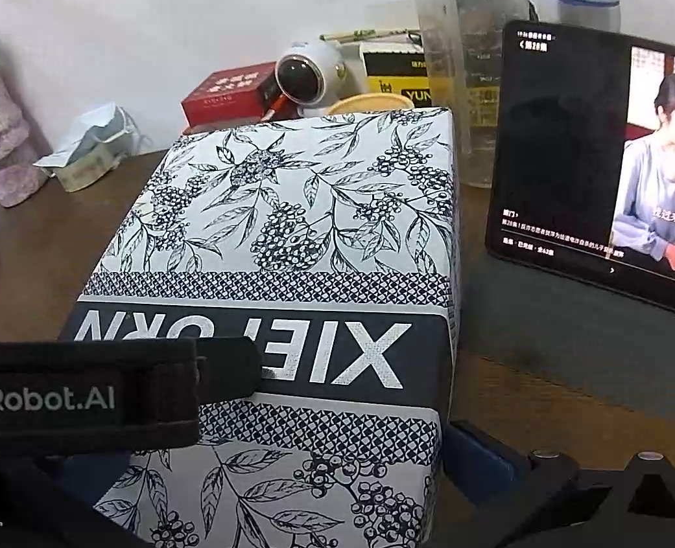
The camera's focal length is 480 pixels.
In camera coordinates, the point at (628, 79) has a depth of 275 millimeters.
The distance from the camera to the point at (30, 388) is 61 millimeters.
The point at (64, 511) appears at a camera distance of 58 millimeters.
Of the point at (122, 322) and the point at (377, 482), the shallower in depth is the point at (377, 482).
The distance separating the point at (30, 388) and the point at (20, 230) is roughly 717 millimeters.
Comparing the point at (20, 230) with the point at (45, 320), the nearer to the camera is the point at (45, 320).
